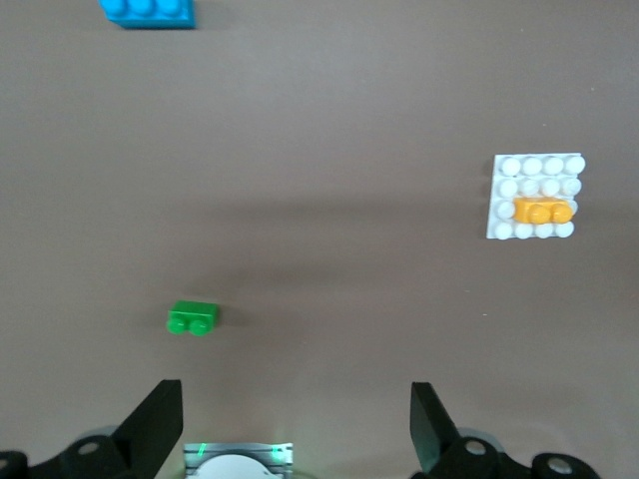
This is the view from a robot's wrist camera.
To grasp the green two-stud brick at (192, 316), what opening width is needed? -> 6.9cm
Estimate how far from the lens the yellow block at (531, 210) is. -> 55.3cm
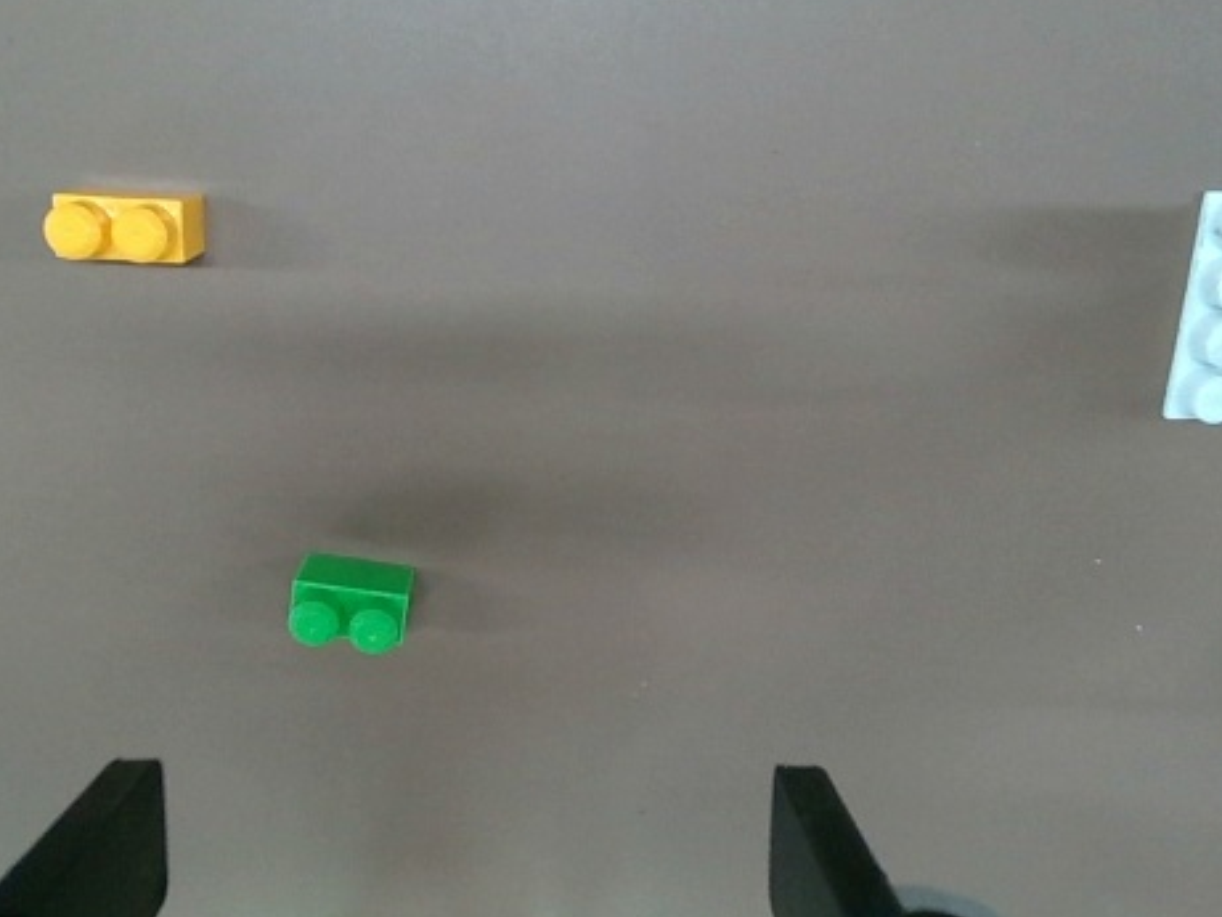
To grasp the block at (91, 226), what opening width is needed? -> 3.3cm
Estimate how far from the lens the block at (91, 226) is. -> 48.3cm
